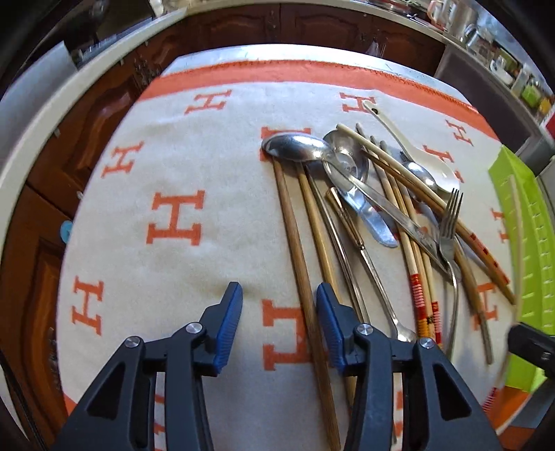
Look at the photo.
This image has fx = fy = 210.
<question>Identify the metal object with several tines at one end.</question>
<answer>a fork</answer>
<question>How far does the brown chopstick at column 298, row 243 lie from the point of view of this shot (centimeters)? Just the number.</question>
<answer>13.6</answer>
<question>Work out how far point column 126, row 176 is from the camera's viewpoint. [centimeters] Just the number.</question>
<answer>16.4</answer>
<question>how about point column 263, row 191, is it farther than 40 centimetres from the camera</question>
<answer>no</answer>
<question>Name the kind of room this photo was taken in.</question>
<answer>a kitchen</answer>
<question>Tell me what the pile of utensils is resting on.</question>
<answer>The utensils are resting on a white cloth with an orange pattern.</answer>
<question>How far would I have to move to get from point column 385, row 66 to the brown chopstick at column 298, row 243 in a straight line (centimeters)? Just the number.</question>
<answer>40.4</answer>
